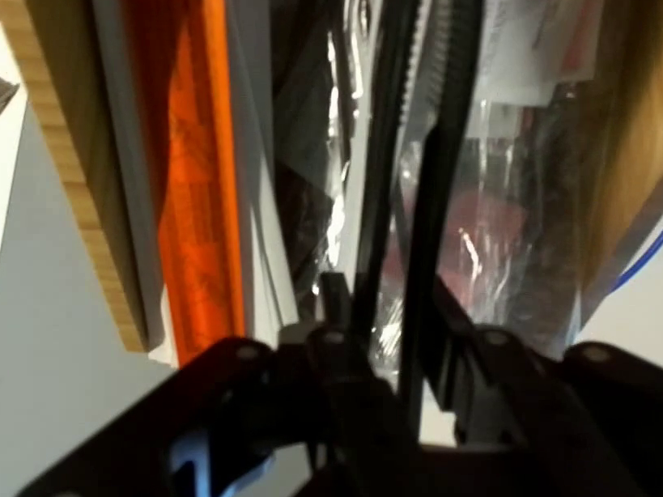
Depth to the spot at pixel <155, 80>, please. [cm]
roughly 16.5 cm
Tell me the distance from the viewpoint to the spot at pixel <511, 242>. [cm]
roughly 20.9 cm
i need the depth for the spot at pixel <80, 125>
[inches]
roughly 6.2 in
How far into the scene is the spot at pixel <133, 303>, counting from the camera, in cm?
roughly 21.8 cm
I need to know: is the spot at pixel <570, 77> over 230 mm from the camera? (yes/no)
no
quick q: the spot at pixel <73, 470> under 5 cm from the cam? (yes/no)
no
